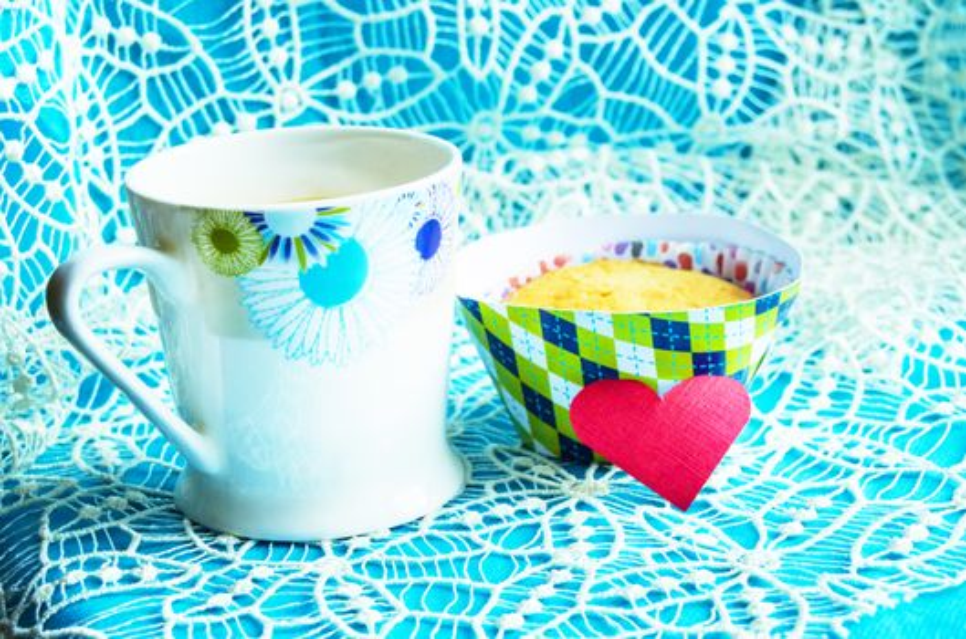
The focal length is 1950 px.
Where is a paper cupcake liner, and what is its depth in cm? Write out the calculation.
Location: (621, 340)
Edge pixels: (479, 351), (797, 274)
Size in pixels = √((797 - 479)² + (351 - 274)²) = 327 px
Real size ≈ 9.0 cm
Depth = focal length · real size / size in pixels = 1950 · 9.0 / 327 = 53.7 cm
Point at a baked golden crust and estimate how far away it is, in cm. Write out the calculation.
Location: (625, 289)
Edge pixels: (514, 291), (749, 293)
Size in pixels = √((749 - 514)² + (293 - 291)²) = 235 px
Real size ≈ 6.8 cm
Depth = focal length · real size / size in pixels = 1950 · 6.8 / 235 = 56.4 cm
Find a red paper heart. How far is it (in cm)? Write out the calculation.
Location: (663, 429)
Edge pixels: (570, 420), (740, 431)
Size in pixels = √((740 - 570)² + (431 - 420)²) = 170 px
Real size ≈ 4.5 cm
Depth = focal length · real size / size in pixels = 1950 · 4.5 / 170 = 51.6 cm
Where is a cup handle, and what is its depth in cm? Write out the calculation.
Location: (110, 362)
Edge pixels: (83, 251), (203, 471)
Size in pixels = √((203 - 83)² + (471 - 251)²) = 251 px
Real size ≈ 6.2 cm
Depth = focal length · real size / size in pixels = 1950 · 6.2 / 251 = 48.2 cm
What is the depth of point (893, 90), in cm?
71.6
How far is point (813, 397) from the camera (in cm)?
59.1
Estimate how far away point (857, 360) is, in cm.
61.1
